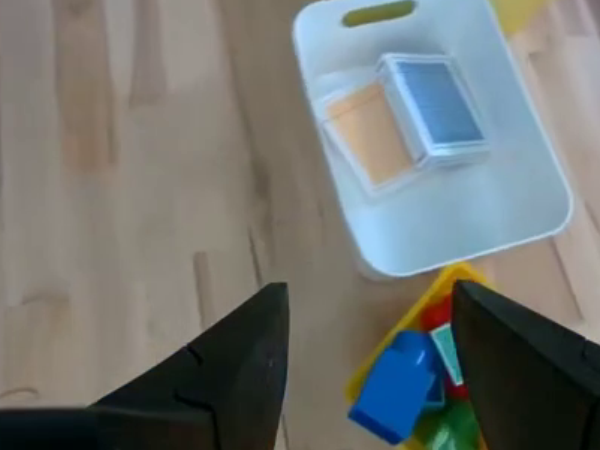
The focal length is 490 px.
aligned with the blue card seen at x=434, y=102 within 3 cm?
nope
What's the camera's distance to the white tray seen at x=516, y=201? Answer in a sentence.
The white tray seen at x=516, y=201 has a depth from the camera of 35.5 cm.
Test item: indicate whether the white tray seen at x=516, y=201 is located left or right of the gripper. Answer in a sentence.
To line up with the white tray seen at x=516, y=201, the gripper must shift right.
In the approach direction, what's the distance between the fingertips and the blue card seen at x=434, y=102? Answer in a sentence.
Measured along the approach axis, the fingertips are short of the blue card seen at x=434, y=102 by 27.4 cm.
Camera-to-orange card seen at x=359, y=138 range? Answer in a sentence.
Looking through the camera, the orange card seen at x=359, y=138 is about 36.6 cm away.
